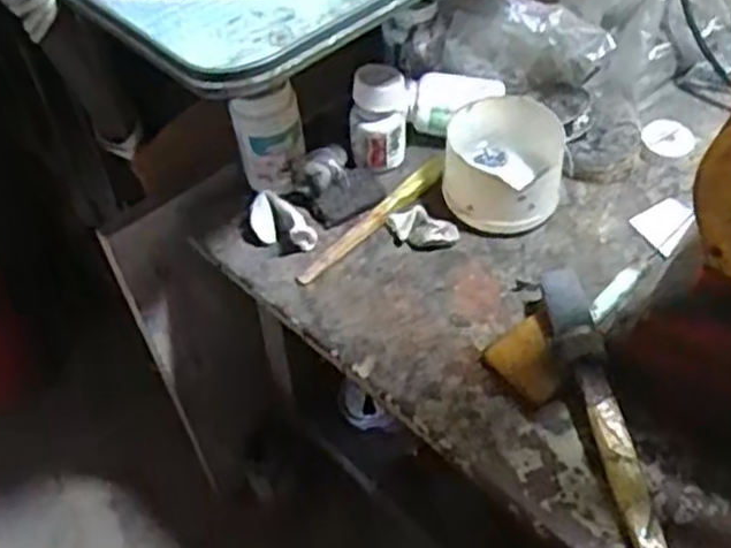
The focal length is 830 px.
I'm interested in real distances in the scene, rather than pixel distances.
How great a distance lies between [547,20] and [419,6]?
0.335ft

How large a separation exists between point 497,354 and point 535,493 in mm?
92

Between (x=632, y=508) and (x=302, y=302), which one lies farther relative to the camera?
(x=302, y=302)

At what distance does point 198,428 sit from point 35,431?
12.70 inches

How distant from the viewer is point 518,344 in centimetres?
53.8

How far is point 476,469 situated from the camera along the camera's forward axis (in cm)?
50.1

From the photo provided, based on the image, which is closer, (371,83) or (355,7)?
(355,7)

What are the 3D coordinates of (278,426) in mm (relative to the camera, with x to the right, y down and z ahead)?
(-85, 149, 831)

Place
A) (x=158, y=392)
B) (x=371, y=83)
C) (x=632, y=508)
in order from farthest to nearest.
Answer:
(x=158, y=392)
(x=371, y=83)
(x=632, y=508)

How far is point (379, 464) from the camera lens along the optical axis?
0.856 meters

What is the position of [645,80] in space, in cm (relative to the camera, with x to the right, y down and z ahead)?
(23.8, -16.5, 68.6)

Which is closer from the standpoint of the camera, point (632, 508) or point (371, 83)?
point (632, 508)

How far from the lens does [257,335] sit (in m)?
0.764

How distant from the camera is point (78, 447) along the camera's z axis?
1027mm

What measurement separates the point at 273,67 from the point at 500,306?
23.4 centimetres

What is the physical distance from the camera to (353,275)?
0.599 m

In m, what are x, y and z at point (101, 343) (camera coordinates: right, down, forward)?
(-0.302, 0.079, 0.975)

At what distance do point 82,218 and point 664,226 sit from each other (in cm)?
58.0

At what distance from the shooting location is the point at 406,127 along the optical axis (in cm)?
65.7

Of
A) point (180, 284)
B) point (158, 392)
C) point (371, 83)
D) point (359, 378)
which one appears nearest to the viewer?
point (359, 378)

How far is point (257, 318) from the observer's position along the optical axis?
2.452 feet

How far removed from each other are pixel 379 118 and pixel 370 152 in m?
0.034

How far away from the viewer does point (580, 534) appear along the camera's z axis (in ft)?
1.548
